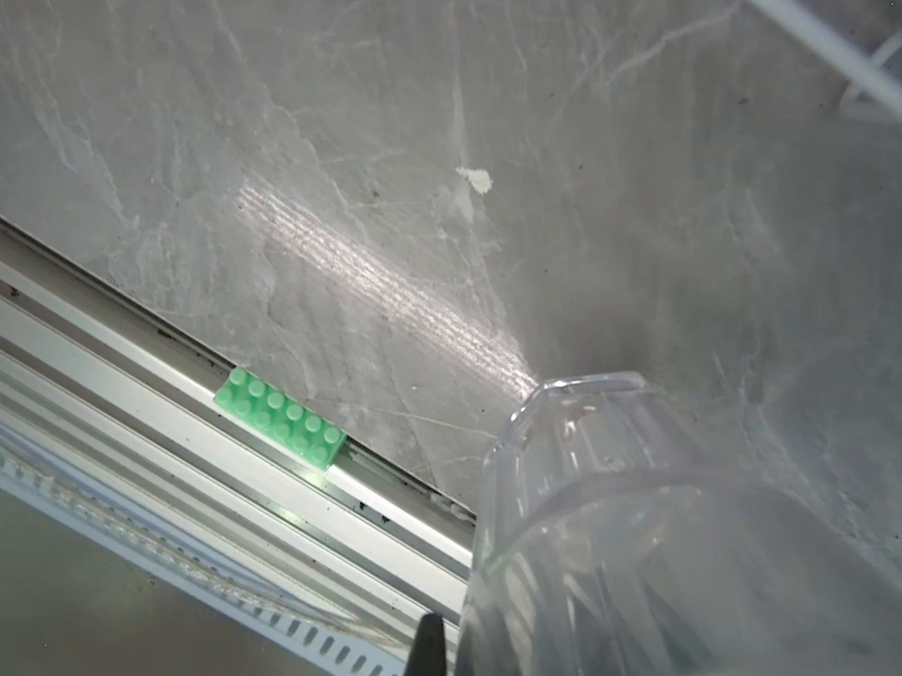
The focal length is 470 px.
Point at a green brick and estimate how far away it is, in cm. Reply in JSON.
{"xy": [250, 400], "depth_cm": 21.7}
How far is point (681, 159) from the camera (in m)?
0.16
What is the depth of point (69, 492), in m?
0.26
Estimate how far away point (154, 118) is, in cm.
18.1
